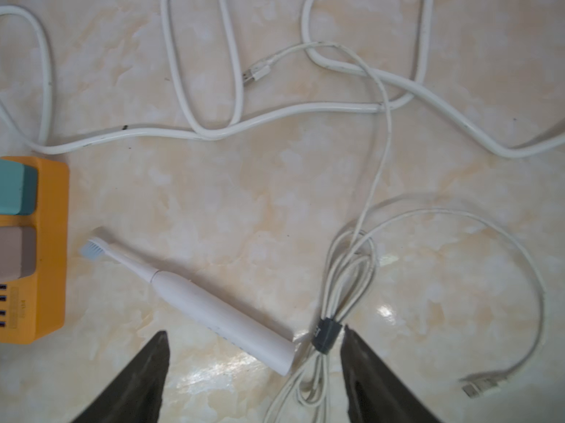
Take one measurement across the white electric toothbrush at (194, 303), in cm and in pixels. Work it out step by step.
True size ≈ 20.6 cm
Edges: (88, 239), (292, 362)
Size in pixels = sqrt((292 - 88)^2 + (362 - 239)^2) = 238 px
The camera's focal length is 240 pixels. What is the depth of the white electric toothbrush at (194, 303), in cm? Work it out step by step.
Depth = focal length * true size / size in pixels = 240 * 20.6 / 238 = 20.8 cm
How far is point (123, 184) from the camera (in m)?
0.238
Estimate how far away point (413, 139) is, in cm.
20.9
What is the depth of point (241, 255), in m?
0.224
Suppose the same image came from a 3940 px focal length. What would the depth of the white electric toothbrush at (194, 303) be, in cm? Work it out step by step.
Depth = focal length * true size / size in pixels = 3940 * 20.6 / 238 = 341.0 cm
